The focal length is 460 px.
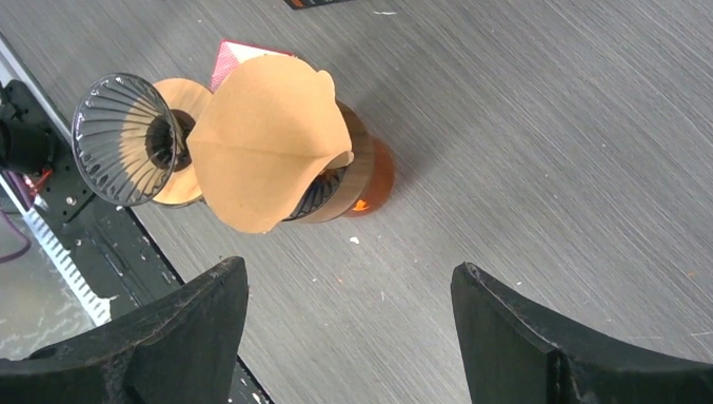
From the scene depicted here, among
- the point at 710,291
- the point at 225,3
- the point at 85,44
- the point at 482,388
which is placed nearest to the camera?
the point at 482,388

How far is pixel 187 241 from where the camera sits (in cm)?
53.7

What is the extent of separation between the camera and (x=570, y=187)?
1.429 feet

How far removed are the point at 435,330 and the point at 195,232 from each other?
0.970 ft

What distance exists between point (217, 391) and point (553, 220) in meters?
0.393

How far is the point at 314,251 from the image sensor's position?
0.498 meters

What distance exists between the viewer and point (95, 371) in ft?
0.208

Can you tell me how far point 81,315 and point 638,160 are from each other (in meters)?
0.653

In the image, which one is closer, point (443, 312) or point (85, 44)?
point (443, 312)

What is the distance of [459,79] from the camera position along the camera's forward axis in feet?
1.525

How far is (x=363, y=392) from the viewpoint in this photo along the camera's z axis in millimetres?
479

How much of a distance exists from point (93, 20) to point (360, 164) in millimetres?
465

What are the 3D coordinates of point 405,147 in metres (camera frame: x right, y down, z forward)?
(0.052, -0.057, 0.476)

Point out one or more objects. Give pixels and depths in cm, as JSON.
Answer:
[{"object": "ribbed dripper", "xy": [122, 137], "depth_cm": 42.4}, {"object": "brown filter", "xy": [270, 137], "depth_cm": 27.9}]

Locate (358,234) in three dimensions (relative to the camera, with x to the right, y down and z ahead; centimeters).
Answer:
(0.2, 3.5, 48.6)

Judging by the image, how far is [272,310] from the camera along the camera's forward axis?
0.508m

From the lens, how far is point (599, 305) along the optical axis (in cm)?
42.5
